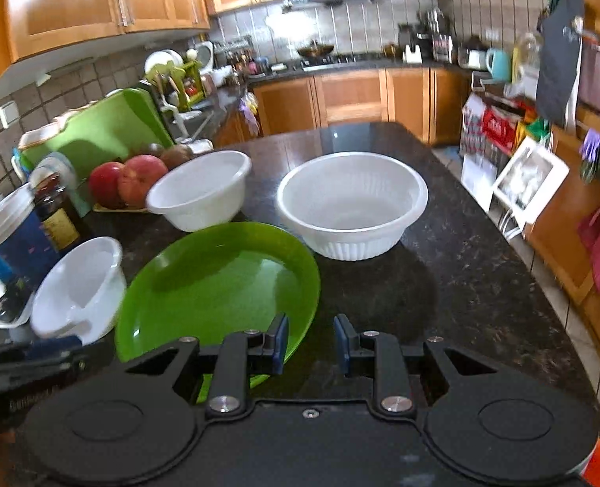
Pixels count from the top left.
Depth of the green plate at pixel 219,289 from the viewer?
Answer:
about 10.2 in
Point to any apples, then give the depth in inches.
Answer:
128,182, 14.1 in
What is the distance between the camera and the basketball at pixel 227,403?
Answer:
not in frame
